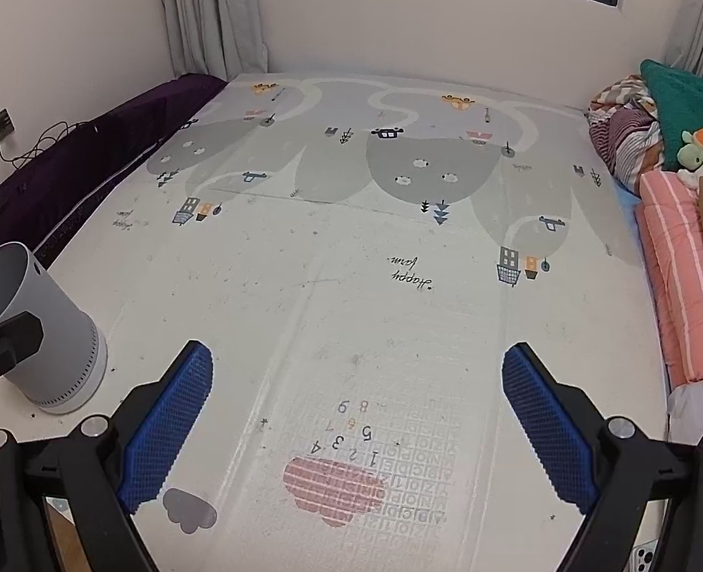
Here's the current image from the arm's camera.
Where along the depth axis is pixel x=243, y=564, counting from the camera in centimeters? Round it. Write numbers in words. Forty-seven centimetres.
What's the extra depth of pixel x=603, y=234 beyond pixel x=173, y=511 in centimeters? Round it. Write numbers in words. Thirty-two centimetres.
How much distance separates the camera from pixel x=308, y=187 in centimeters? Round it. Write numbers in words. Ninety-nine centimetres.
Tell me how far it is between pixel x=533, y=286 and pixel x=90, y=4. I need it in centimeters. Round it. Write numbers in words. One hundred seventy-six centimetres.
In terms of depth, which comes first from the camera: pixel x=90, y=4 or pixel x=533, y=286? Pixel x=533, y=286.
